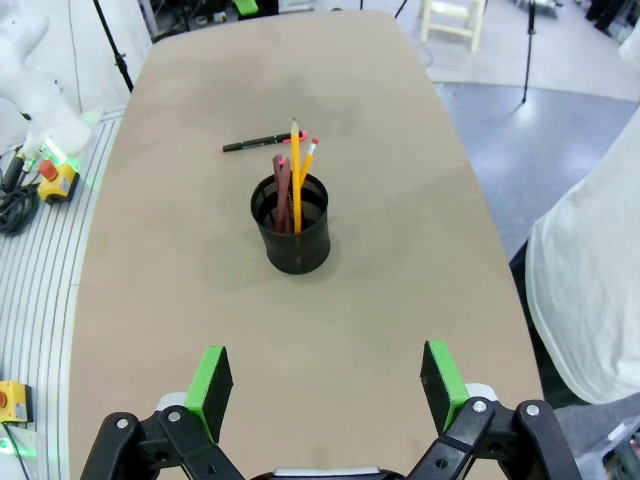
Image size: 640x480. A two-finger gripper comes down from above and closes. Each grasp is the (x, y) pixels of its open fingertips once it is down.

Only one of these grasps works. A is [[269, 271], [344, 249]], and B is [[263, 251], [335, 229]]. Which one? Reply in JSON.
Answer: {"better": "B", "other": "slips"}

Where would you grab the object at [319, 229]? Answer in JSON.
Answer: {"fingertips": [[253, 246], [335, 235]]}

